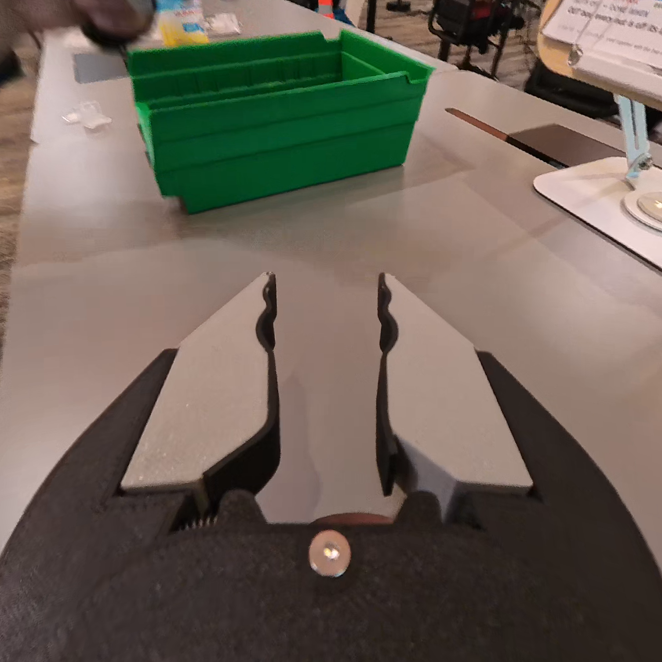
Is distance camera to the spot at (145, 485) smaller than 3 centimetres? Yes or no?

No.

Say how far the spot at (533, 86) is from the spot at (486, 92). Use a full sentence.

A straight line from the spot at (533, 86) to the spot at (486, 92) would be 172.0 centimetres long.

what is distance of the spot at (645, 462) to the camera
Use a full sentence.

The photo places the spot at (645, 462) at a depth of 20.6 centimetres.

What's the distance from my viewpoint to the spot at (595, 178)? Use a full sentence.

Seen from the camera, the spot at (595, 178) lies at a depth of 40.0 centimetres.

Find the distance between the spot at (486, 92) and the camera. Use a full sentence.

The range from the camera to the spot at (486, 92) is 59.8 centimetres.

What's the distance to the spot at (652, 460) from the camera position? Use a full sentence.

The camera sees the spot at (652, 460) at a depth of 20.7 centimetres.

